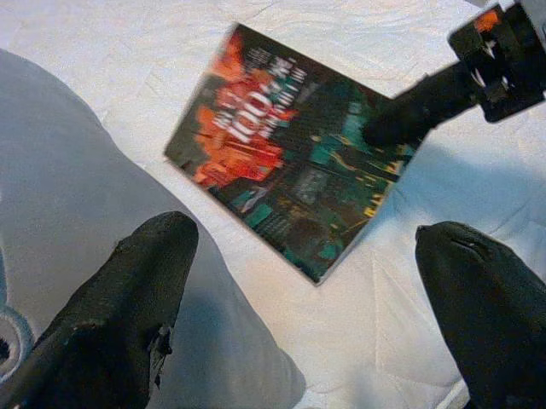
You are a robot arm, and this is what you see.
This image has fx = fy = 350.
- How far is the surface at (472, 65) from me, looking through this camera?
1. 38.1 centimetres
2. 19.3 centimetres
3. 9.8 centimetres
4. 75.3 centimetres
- 2.
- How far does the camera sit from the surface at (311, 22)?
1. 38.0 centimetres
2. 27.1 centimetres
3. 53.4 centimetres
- 3.
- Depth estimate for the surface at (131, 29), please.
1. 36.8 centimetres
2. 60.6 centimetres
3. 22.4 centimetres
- 2.
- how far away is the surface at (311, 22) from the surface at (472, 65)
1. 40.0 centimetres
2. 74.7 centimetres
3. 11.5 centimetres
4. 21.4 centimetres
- 1.
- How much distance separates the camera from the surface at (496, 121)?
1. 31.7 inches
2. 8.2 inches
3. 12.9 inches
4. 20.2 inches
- 2.
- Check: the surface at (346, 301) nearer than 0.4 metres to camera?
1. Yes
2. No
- 1.
